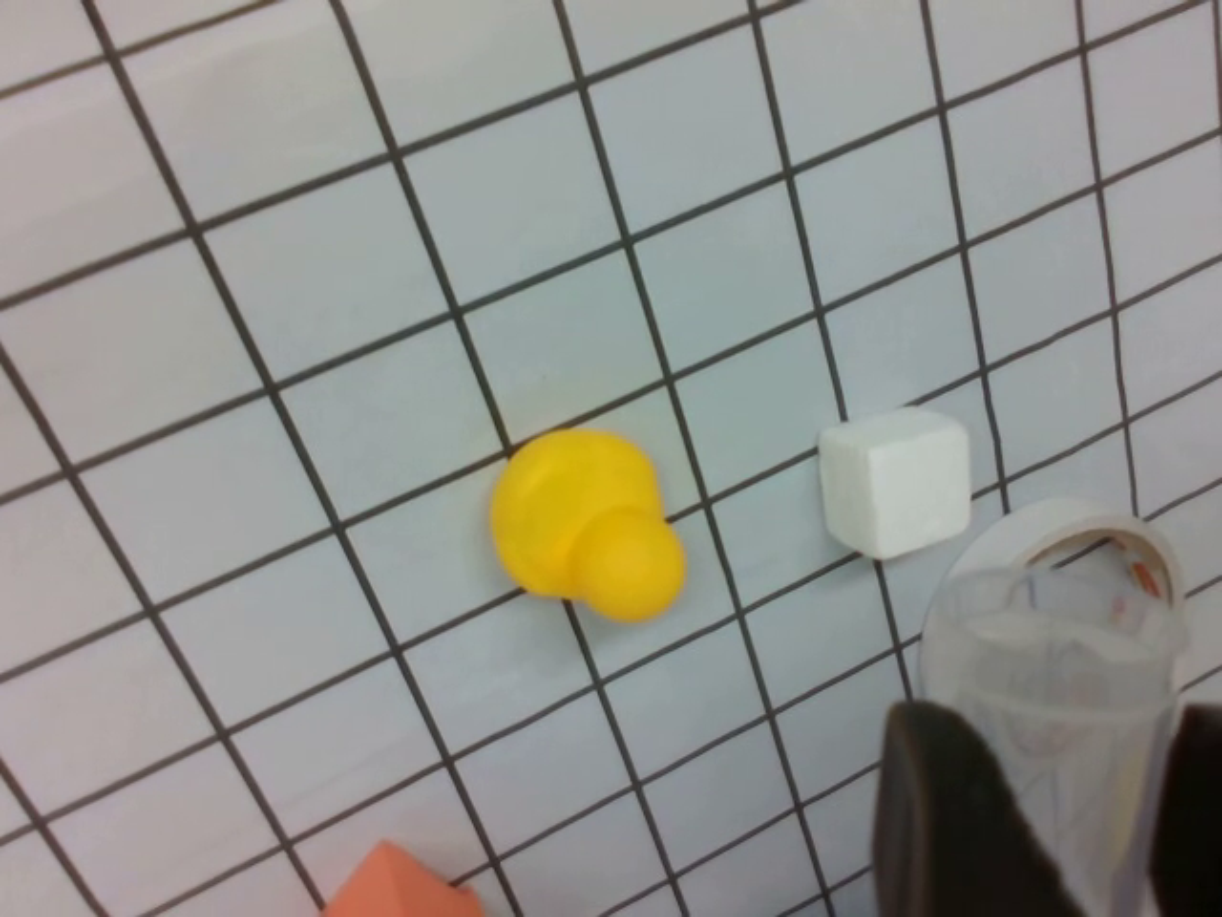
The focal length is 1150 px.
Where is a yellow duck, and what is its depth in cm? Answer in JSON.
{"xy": [583, 533], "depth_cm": 35.8}
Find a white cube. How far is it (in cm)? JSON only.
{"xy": [892, 469], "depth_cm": 40.6}
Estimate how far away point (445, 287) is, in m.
0.353
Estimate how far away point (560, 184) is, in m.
0.356
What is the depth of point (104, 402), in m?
0.325
